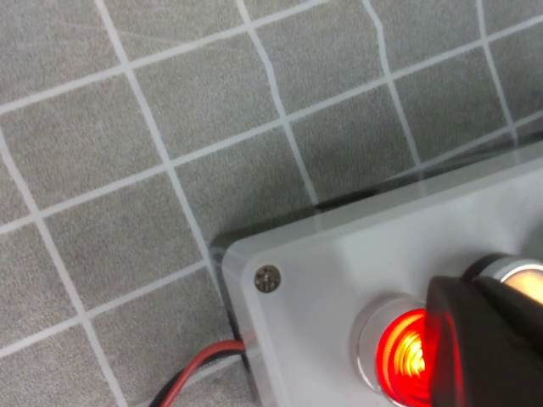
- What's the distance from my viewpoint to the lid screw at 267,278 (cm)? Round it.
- Close to 12 centimetres.
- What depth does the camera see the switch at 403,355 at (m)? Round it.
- 0.12 metres or so.
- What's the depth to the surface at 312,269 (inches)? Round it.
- Its depth is about 5 inches.
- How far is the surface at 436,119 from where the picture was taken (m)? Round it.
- It's roughly 0.21 metres from the lens.
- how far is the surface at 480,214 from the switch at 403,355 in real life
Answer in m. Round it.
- Best guess: 0.04 metres.
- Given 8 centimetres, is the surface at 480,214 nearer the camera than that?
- no
